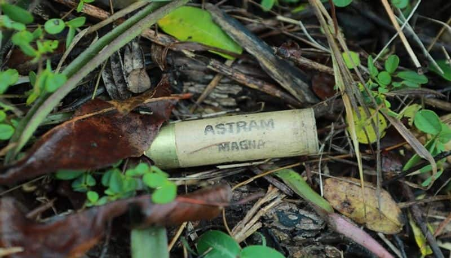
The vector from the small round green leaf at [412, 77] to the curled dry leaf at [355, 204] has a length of 53 millimeters.
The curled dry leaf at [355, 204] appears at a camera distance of 266 millimeters.
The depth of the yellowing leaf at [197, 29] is 281 millimeters.
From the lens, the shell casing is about 262 millimeters away.
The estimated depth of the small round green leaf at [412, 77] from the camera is 271 millimeters.
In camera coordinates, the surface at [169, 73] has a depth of 281 millimeters.
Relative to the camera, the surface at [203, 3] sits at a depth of 284 millimeters.
